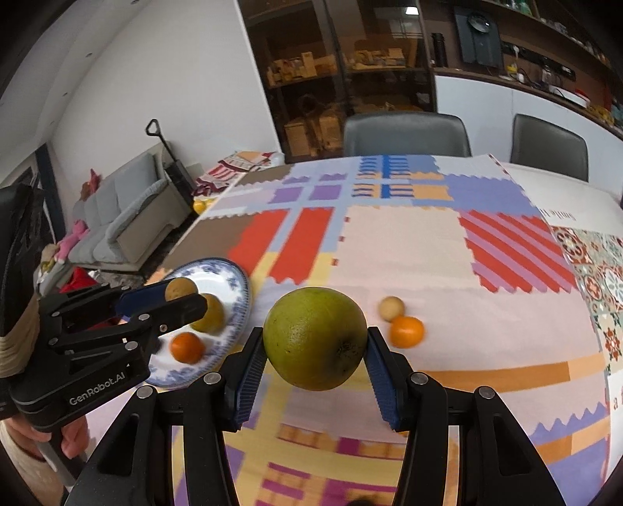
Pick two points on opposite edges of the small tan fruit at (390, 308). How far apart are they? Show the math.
True span ≈ 2.7 cm
Endpoints: (379, 314), (403, 302)
Span in pixels = √((403 - 379)² + (314 - 302)²) = 27 px
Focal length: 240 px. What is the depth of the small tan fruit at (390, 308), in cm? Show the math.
Depth = focal length · true span / span in pixels = 240 · 2.7 / 27 = 24.0 cm
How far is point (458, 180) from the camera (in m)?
0.418
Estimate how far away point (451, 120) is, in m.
0.501
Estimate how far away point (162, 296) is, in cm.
15.1
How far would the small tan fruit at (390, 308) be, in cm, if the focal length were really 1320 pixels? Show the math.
Depth = focal length · true span / span in pixels = 1320 · 2.7 / 27 = 132.0 cm
